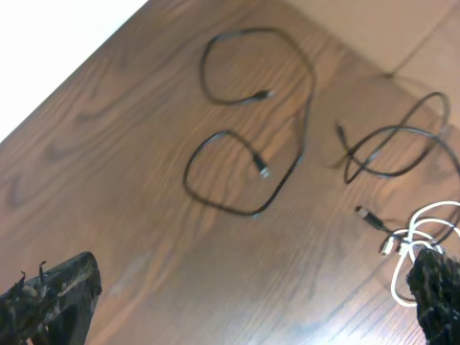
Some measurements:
**How far is the small plug at column 262, row 166 from the end effector fingertips? Answer in a sentence.**
I estimate 395 millimeters.

